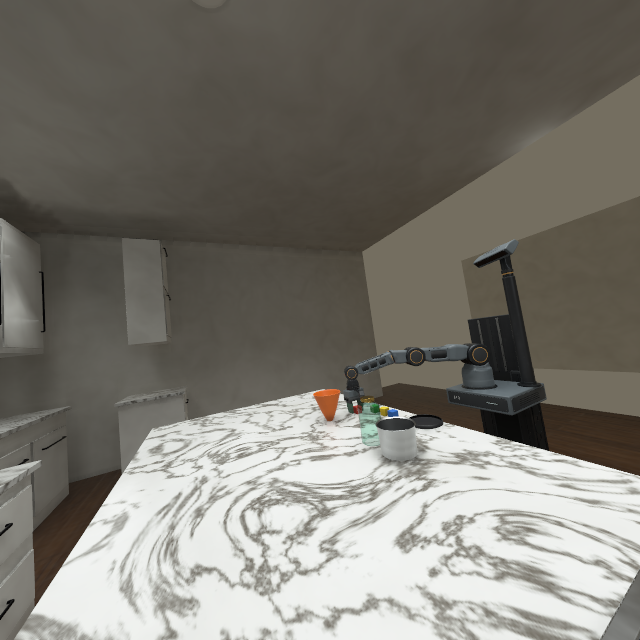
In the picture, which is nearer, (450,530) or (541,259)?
(450,530)

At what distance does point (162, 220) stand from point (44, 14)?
6.535ft

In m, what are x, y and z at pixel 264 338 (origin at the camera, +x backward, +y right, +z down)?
(-4.010, -0.914, 0.305)

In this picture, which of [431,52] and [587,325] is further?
[587,325]

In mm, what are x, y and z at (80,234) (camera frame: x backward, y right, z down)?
(-3134, -3083, -1101)

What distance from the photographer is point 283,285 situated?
4.276 m

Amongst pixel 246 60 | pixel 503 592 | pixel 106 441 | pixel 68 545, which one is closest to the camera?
pixel 503 592

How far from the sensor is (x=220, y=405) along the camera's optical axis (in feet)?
11.807

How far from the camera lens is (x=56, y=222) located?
282.2 cm

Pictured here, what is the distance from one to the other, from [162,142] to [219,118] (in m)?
0.541

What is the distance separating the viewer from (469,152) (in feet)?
8.295

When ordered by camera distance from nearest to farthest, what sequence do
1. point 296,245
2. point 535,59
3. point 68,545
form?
point 535,59, point 68,545, point 296,245

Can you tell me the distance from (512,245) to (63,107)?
2.827m

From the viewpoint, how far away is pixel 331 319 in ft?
15.129

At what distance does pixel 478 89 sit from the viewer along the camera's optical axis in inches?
72.81

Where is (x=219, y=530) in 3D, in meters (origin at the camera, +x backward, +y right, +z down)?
(-0.540, -0.223, 0.467)

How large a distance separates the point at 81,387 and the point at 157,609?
370.7 centimetres

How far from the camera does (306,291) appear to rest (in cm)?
445.7

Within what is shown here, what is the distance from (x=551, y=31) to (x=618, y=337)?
5400mm

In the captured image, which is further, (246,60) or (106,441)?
(106,441)

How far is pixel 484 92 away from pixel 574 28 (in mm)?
486

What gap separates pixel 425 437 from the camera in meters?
0.866

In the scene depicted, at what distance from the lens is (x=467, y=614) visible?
32.8 cm
